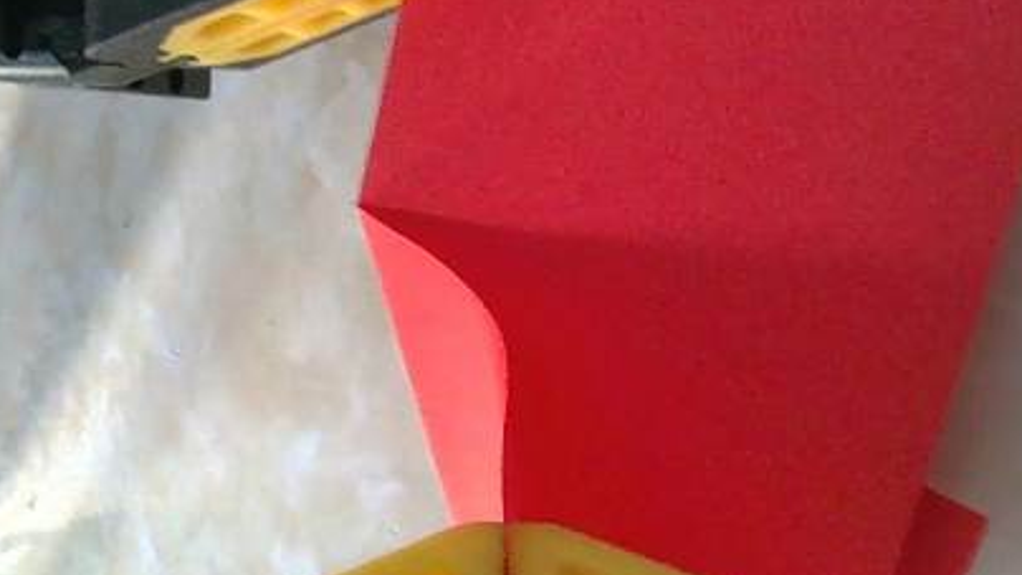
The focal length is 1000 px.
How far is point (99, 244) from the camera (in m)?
0.333
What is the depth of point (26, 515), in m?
0.341
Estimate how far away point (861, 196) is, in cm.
13.9
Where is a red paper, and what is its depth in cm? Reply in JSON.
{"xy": [701, 138], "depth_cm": 14.8}
